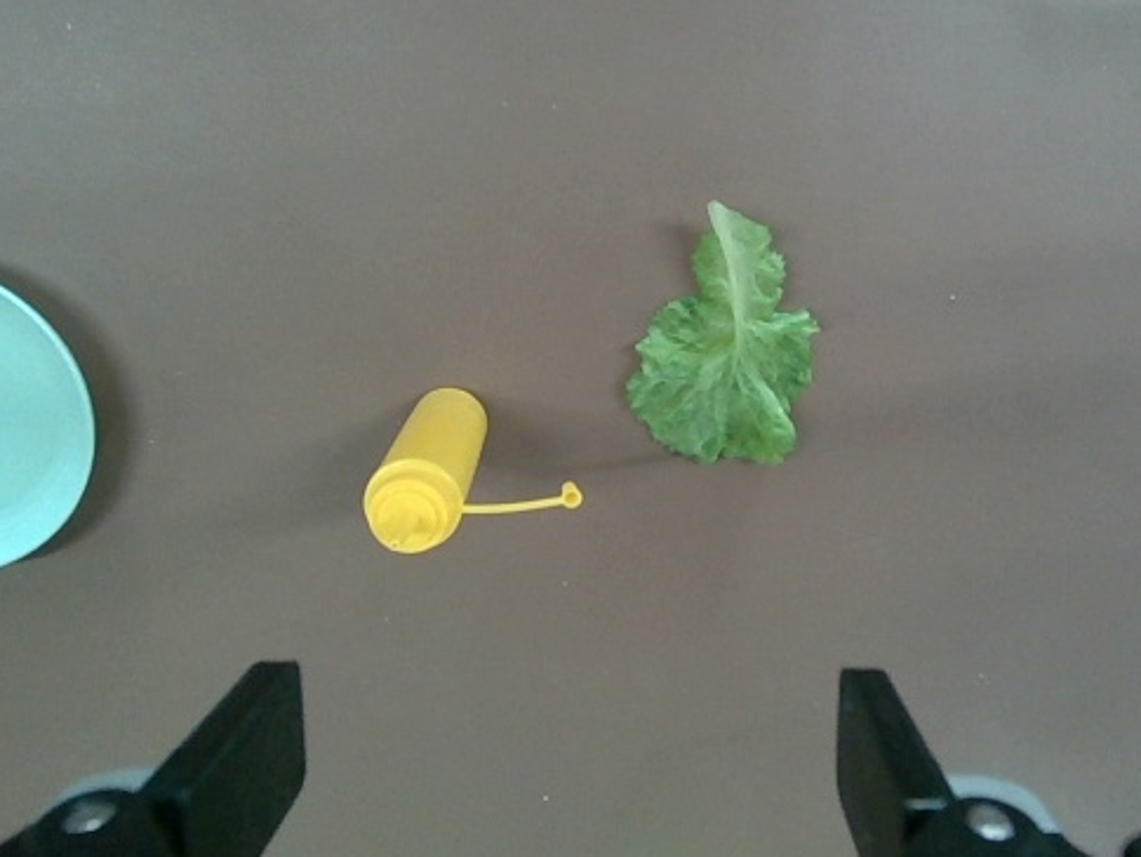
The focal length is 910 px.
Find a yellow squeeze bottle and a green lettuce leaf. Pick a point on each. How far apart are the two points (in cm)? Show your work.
Yellow squeeze bottle: at (422, 483), depth ≈ 42.7 cm
Green lettuce leaf: at (723, 370), depth ≈ 56.7 cm
Difference across the image ≈ 16.2 cm
Depth difference = 56.7 - 42.7 = 14.0 cm
Total distance = √(difference across the image² + depth difference²) = √(16.2² + 14.0²) = 21.4 cm
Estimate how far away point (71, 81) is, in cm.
51.2
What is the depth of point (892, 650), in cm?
64.5
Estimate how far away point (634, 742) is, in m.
0.646
